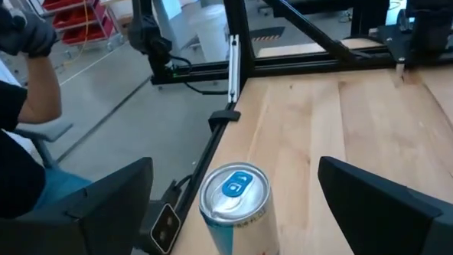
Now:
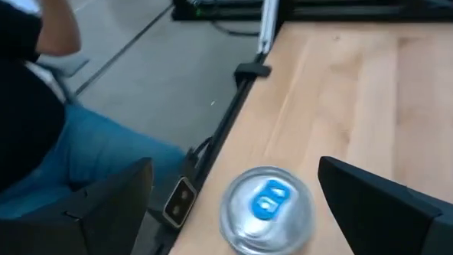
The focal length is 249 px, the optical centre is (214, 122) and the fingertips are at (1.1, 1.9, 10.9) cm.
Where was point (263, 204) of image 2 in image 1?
[232, 187]
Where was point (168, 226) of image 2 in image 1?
[157, 253]
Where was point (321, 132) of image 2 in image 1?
[286, 158]
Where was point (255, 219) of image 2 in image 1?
[227, 197]
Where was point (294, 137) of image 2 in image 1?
[264, 165]
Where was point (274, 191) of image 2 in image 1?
[239, 178]
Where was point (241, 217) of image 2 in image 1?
[216, 199]
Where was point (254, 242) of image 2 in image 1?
[228, 213]
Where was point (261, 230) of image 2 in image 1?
[232, 205]
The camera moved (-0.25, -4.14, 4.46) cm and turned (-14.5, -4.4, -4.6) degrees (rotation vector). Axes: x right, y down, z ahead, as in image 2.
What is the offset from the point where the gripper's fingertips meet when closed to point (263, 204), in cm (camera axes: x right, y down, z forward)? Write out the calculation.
In image 1: (232, 187)
Lens distortion: small
Corrected for the turn = (232, 187) rotated by (14.5, 4.4, 4.6) degrees = (248, 125)
Shift in y = 125 - 204 = -79 px
Pixels from centre = 125 - 122 = 3 px
Depth = (focal length × move down - pixels from centre × move ahead) / shift = (249 × (-4.14) - 3 × 4.46) / (-79) = (-1030.86 - 13.38) / (-79) = -1044.24 / (-79) = 13.2 cm
Right of the camera = (x - centre x) × depth / focal length = (263 - 214) × 13.2 / 249 = 2.6 cm
Down from the camera = (y - centre y) × depth / focal length = (204 - 122) × 13.2 / 249 = 4.3 cm
Offset = (right, down, depth) - fingertips = (2.6, 4.3, 13.2) - (1.1, 1.9, 10.9) = (1.5, 2.4, 2.3) cm
Would closing now pinch that exact spot? no
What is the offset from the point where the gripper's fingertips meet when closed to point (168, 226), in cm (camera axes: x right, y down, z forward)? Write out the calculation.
In image 1: (157, 253)
Lens distortion: small
Corrected for the turn = (157, 253) rotated by (14.5, 4.4, 4.6) degrees = (174, 176)
Shift in y = 176 - 226 = -50 px
Pixels from centre = 176 - 122 = 54 px
Depth = (focal length × move down - pixels from centre × move ahead) / shift = (249 × (-4.14) - 54 × 4.46) / (-50) = (-1030.86 - 240.84) / (-50) = -1271.7 / (-50) = 25.4 cm
Right of the camera = (x - centre x) × depth / focal length = (168 - 214) × 25.4 / 249 = -4.7 cm
Down from the camera = (y - centre y) × depth / focal length = (226 - 122) × 25.4 / 249 = 10.6 cm
Offset = (right, down, depth) - fingertips = (-4.7, 10.6, 25.4) - (1.1, 1.9, 10.9) = (-5.8, 8.7, 14.5) cm
Would closing now pinch that exact spot? no
